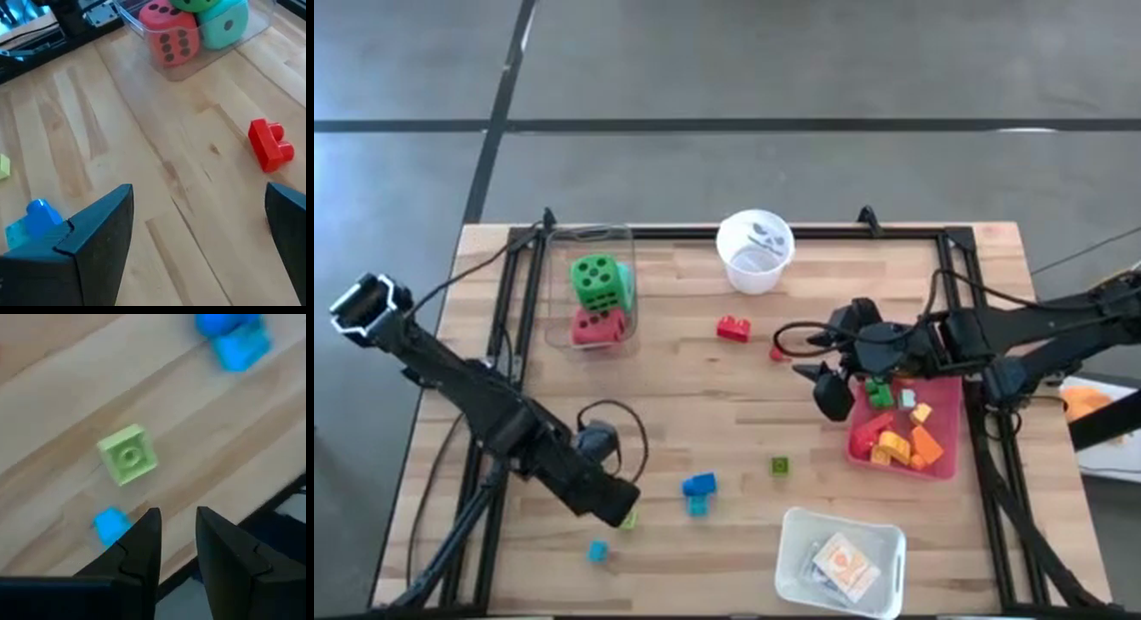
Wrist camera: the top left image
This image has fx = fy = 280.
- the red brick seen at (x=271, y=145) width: 4.5cm
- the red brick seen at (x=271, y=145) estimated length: 6.5cm
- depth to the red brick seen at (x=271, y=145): 33.5cm
